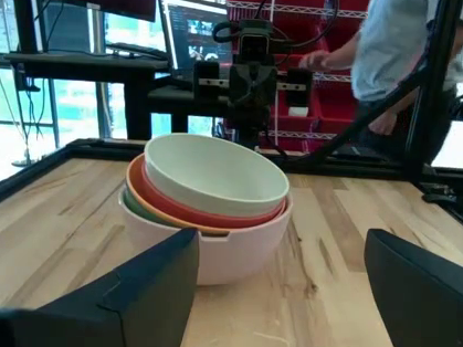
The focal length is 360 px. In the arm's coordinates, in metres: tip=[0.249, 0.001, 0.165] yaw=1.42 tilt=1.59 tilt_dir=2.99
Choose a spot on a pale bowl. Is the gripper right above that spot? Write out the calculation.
Pale bowl: pixel (217, 174)
Spot straight below the gripper: below the picture
Error right in the picture ≈ -0.043 m
Error up in the picture ≈ 0.300 m
Picture right, in the arm's axes = (cos(yaw), sin(yaw)) = (cos(1.42), sin(1.42)) = (0.150, 0.989)
Picture up, in the arm's axes = (-sin(yaw), cos(yaw)) = (-0.989, 0.150)
Move = error right * picture right + error up * picture up = -0.043 * (0.150, 0.989) + 0.300 * (-0.989, 0.150) = (-0.303, 0.002) m
New position = tip + move = (0.249, 0.001) + (-0.303, 0.002) = (-0.054, 0.003) m
Length of the move = sqrt((-0.303)^2 + 0.002^2) = 0.303 m
Lined up (within 0.02 m)? 0.303 >= 0.02, so no
